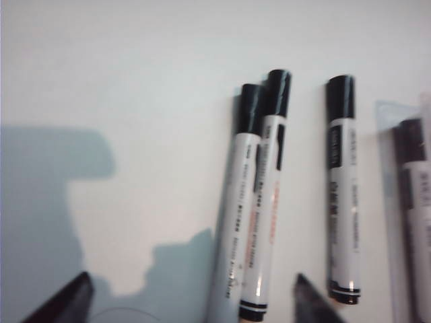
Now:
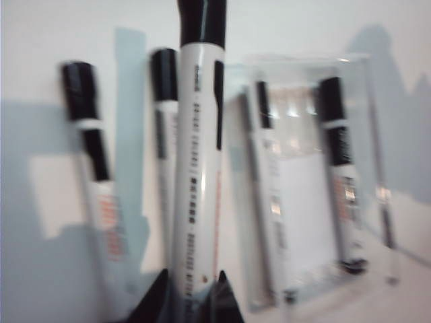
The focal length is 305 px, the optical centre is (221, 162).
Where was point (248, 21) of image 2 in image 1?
[402, 69]
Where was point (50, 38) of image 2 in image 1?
[260, 55]
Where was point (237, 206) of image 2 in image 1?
[385, 229]
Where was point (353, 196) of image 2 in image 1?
out of view
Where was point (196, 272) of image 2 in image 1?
moved
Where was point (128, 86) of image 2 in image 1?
[309, 103]
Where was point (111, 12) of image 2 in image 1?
[303, 44]
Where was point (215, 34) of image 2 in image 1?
moved
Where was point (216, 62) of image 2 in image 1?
moved
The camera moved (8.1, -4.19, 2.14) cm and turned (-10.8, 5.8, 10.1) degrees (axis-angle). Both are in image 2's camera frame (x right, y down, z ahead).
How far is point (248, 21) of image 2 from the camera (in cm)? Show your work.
In image 1: (402, 69)
Lens distortion: small
Corrected for the turn = (402, 69) rotated by (10.8, -5.8, -10.1) degrees = (352, -21)
Shift in x = 352 - 248 = 104 px
Pixels from centre = 352 - 221 = 131 px
Depth = (focal length * move right - pixels from centre * move ahead) / shift = (305 * 8.1 - 131 * 2.14) / 104 = (2470.5 - 280.34) / 104 = 2190.16 / 104 = 21.1 cm
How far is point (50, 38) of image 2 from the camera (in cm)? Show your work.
In image 1: (260, 55)
Lens distortion: small
Corrected for the turn = (260, 55) rotated by (10.8, -5.8, -10.1) degrees = (205, -17)
Shift in x = 205 - 50 = 155 px
Pixels from centre = 205 - 221 = -16 px
Depth = (focal length * move right - pixels from centre * move ahead) / shift = (305 * 8.1 - (-16) * 2.14) / 155 = (2470.5 - (-34.24)) / 155 = 2504.74 / 155 = 16.2 cm
